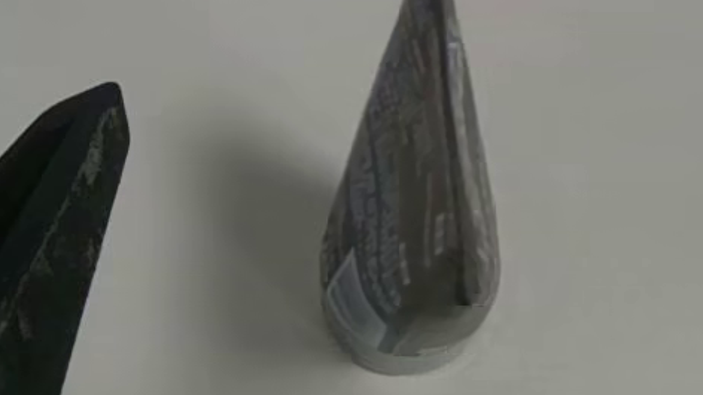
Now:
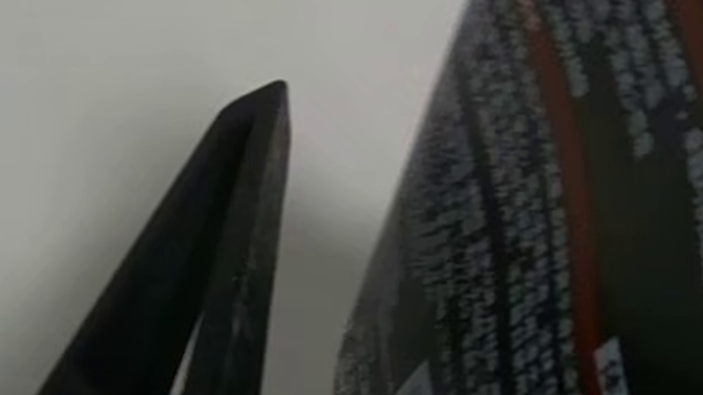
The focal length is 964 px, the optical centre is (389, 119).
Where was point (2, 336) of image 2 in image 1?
hidden
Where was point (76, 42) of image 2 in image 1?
[80, 56]
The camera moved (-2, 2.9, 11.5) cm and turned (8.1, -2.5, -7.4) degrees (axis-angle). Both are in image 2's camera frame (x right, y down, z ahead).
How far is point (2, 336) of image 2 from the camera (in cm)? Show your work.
Match in image 1: hidden, so can't triangulate
Depth ≈ 17.2 cm
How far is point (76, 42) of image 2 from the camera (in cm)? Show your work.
Match in image 1: (80, 56)
Lens distortion: small
Without the rotation = (80, 56) rotated by (-8.1, 2.5, 7.4) degrees = (128, 156)
Shift in y = 156 - 42 = 114 px
Pixels from centre = 156 - 119 = 37 px
Depth = (focal length × move down - pixels from centre × move ahead) / shift = (964 × 2.9 - 37 × 11.5) / 114 = (2795.6 - 425.5) / 114 = 2370.1 / 114 = 20.8 cm
